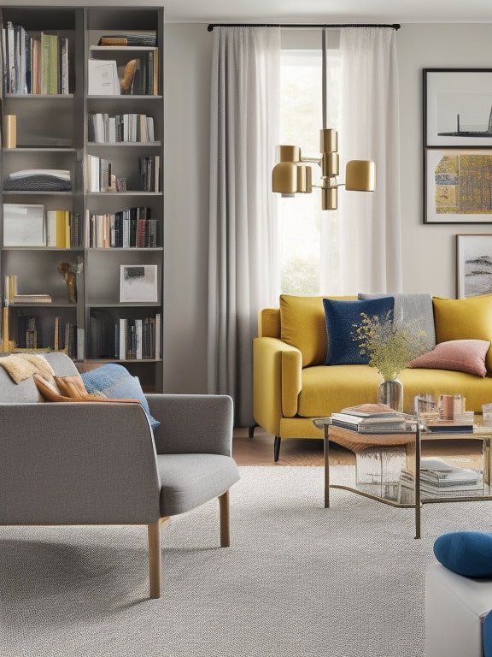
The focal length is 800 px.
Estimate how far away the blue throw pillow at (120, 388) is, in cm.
307.2
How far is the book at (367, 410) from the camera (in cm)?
341.8
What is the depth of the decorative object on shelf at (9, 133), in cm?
546.9
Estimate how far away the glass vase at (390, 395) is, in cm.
372.3
